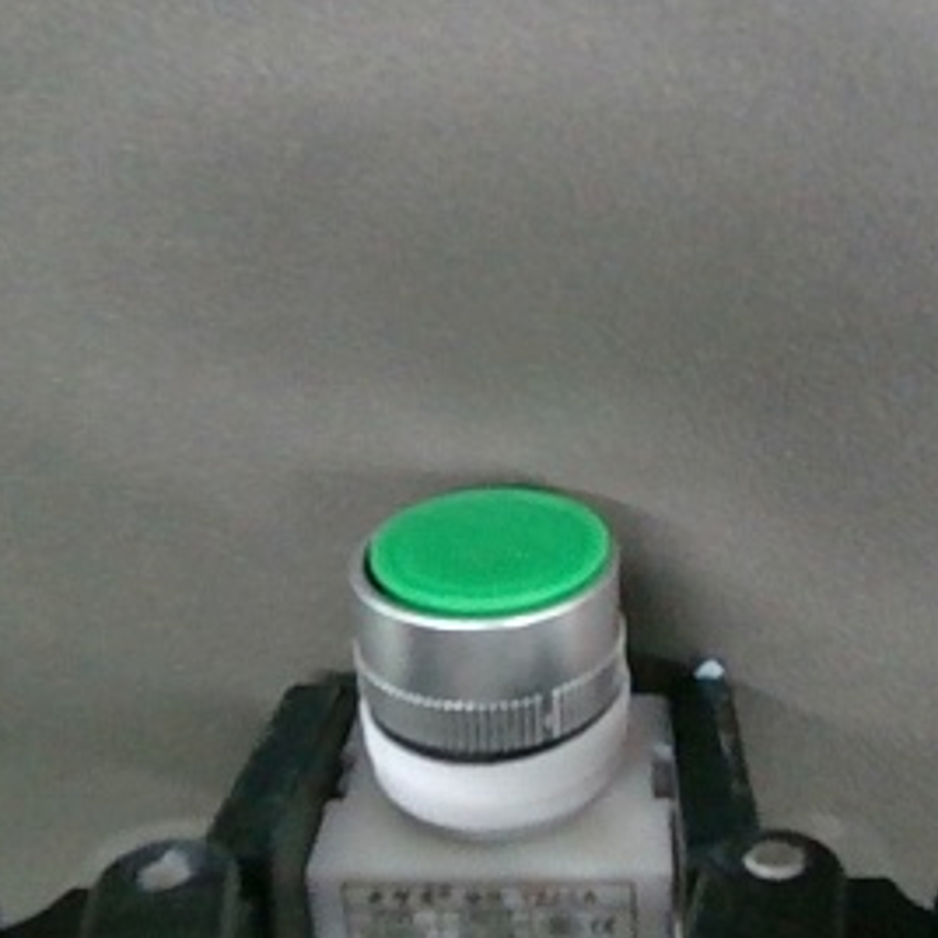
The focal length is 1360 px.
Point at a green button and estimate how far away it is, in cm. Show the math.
Location: (488, 554)
Edge pixels: (369, 553), (607, 553)
Apparent size = 607 - 369 = 238 px
Physical size ≈ 2.4 cm
Depth = focal length × physical size / apparent size = 1360 × 2.4 / 238 = 13.7 cm
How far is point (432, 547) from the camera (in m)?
0.137
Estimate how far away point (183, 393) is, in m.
0.150
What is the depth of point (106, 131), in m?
0.141
